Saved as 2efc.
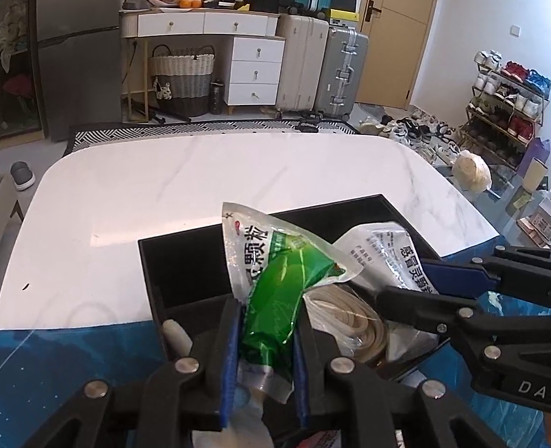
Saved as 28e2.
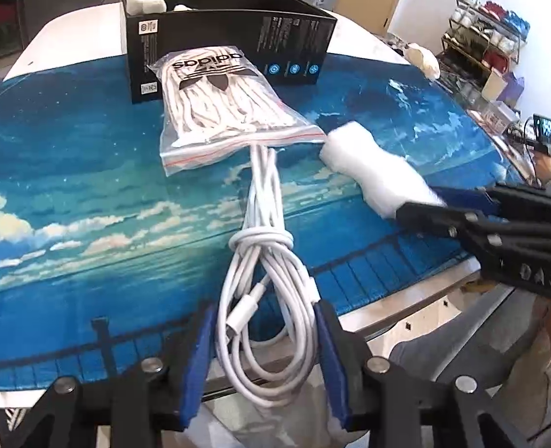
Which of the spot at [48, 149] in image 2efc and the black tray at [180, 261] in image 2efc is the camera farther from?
spot at [48, 149] in image 2efc
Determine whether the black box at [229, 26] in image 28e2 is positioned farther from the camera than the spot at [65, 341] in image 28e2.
yes
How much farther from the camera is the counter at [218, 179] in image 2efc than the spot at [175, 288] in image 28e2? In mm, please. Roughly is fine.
193
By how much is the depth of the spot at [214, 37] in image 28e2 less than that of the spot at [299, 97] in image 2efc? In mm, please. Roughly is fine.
1758
